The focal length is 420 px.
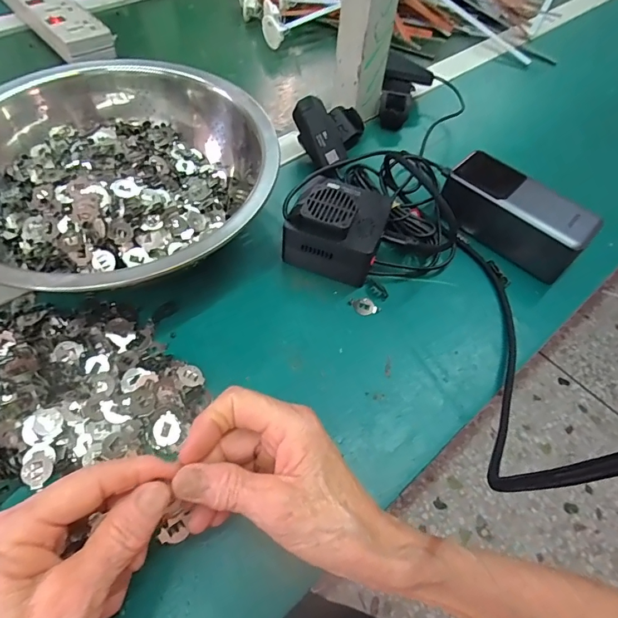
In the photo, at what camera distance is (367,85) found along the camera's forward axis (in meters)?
0.456

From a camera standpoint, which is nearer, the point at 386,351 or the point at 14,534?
the point at 14,534

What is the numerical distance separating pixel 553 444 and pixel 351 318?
1.031 meters

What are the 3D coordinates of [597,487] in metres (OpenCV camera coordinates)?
(0.687, 0.426, 1.011)

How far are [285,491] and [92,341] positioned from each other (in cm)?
18.6

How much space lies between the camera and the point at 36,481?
0.253m

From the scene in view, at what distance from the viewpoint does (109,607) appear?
0.682 ft

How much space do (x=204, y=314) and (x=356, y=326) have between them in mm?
123

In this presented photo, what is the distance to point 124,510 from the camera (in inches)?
7.89

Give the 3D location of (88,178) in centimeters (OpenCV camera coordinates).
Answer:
(-16.8, -10.0, 32.5)

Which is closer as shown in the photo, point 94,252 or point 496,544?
point 94,252

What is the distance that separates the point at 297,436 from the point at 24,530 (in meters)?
0.125

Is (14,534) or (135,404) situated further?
(135,404)

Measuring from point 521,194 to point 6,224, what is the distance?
43.5 centimetres

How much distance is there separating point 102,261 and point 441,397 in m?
0.268

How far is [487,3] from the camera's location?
2.164ft

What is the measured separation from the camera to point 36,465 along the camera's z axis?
25.7cm

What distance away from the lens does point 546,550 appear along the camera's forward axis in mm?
948

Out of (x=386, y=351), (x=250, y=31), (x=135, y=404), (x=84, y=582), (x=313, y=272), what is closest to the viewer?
(x=84, y=582)

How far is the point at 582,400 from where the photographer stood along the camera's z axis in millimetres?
1159

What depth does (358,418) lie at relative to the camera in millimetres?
301

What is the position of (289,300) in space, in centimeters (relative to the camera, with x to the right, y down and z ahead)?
(-1.7, -0.7, 35.5)

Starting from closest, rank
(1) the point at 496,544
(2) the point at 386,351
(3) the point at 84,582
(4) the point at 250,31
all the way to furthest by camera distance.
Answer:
(3) the point at 84,582 → (2) the point at 386,351 → (4) the point at 250,31 → (1) the point at 496,544
